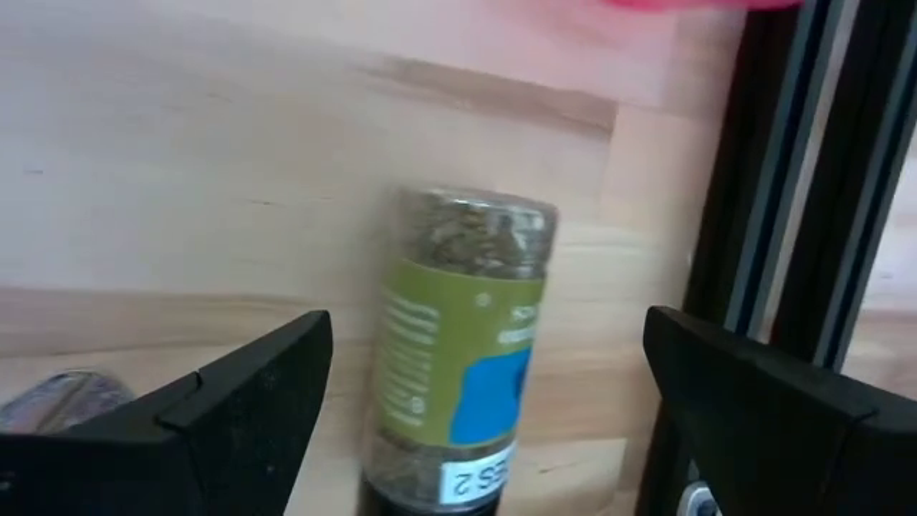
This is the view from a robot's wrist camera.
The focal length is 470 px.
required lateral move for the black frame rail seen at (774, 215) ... right
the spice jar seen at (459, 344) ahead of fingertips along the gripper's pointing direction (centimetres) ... 0.8
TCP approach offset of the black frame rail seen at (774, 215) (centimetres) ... 7.0
